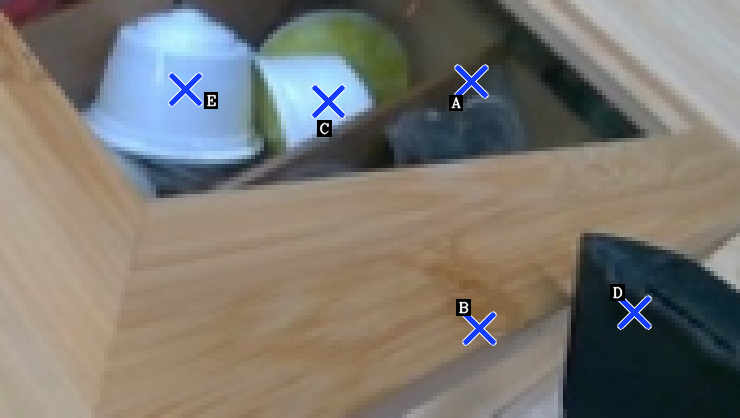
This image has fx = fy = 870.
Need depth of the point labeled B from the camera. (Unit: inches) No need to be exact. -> The camera is 4 inches from the point labeled B.
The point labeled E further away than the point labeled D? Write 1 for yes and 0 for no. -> 1
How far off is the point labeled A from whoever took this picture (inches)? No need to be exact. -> Approximately 10 inches.
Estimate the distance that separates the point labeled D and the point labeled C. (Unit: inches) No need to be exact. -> approx 7 inches
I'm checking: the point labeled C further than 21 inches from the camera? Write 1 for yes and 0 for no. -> 0
